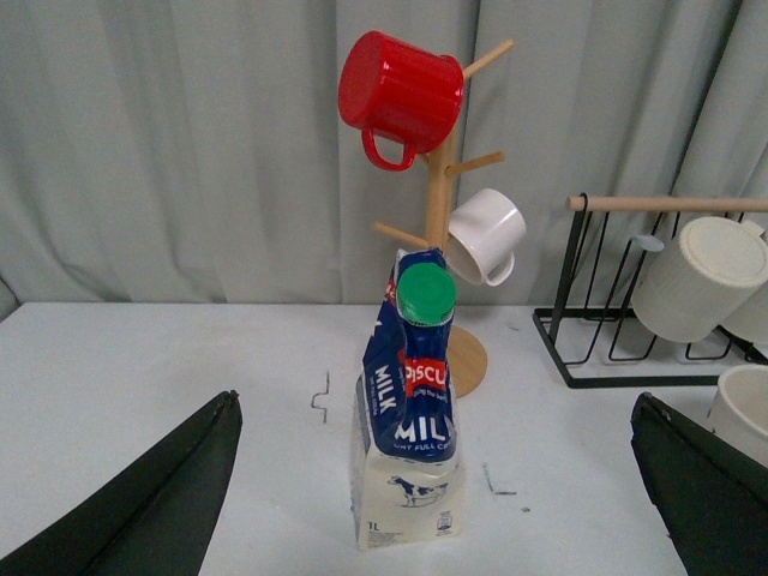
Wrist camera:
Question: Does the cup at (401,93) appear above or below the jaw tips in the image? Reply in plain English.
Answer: In the image, the cup at (401,93) is above the jaw tips.

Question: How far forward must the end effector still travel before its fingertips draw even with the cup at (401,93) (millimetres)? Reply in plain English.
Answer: It's 272 millimeters.

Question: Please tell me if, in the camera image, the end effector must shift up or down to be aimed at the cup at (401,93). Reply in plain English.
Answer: Up in the wrist-cam view.

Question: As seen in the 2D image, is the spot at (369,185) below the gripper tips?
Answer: No.

